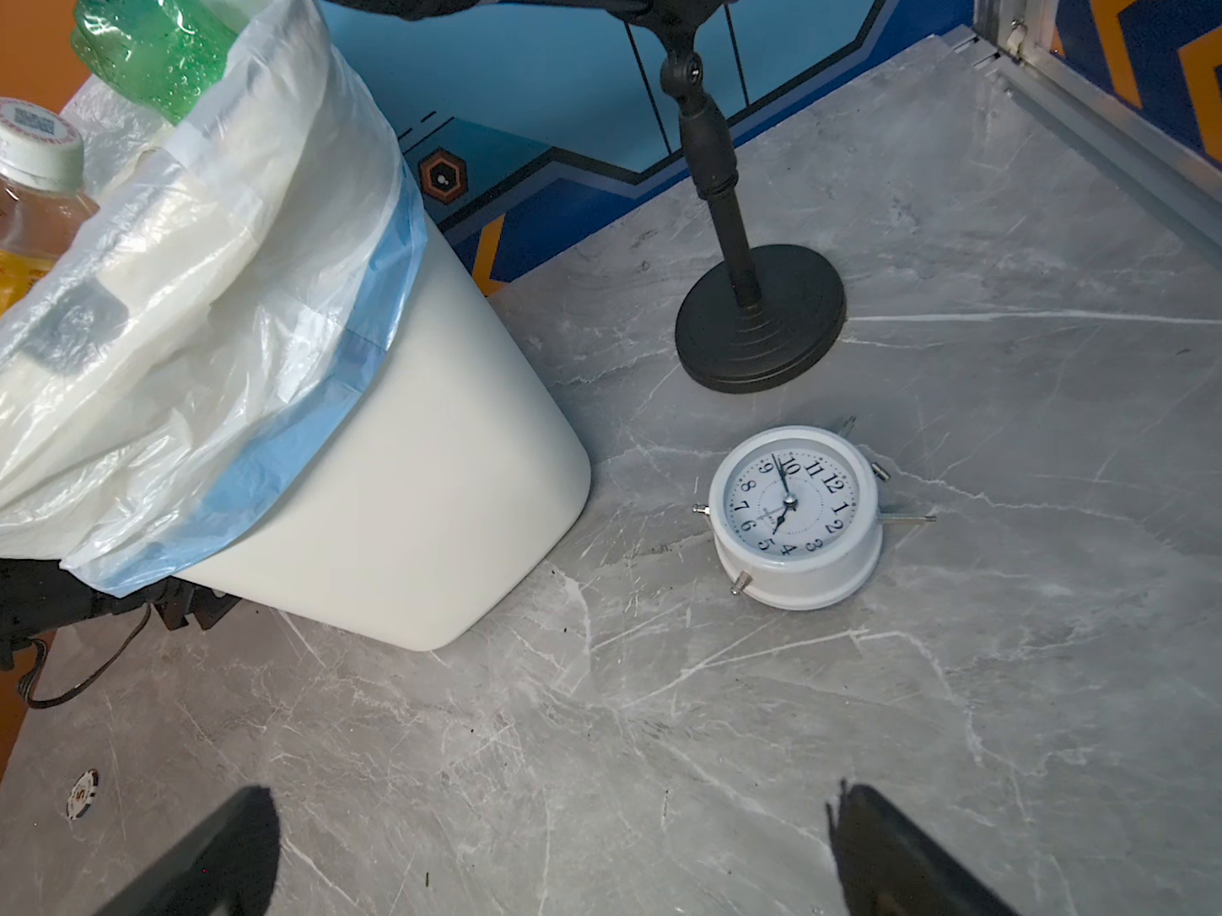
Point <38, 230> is 29.6cm above the table.
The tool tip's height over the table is 23.1cm.
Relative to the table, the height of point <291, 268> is 25.3cm.
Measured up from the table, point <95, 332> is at 28.4cm.
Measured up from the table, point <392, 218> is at 23.5cm.
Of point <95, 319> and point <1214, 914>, point <1214, 914> is lower.
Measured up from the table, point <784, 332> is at 1.8cm.
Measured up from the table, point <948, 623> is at 0.0cm.
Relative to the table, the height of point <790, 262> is 1.7cm.
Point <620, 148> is 4.3cm above the table.
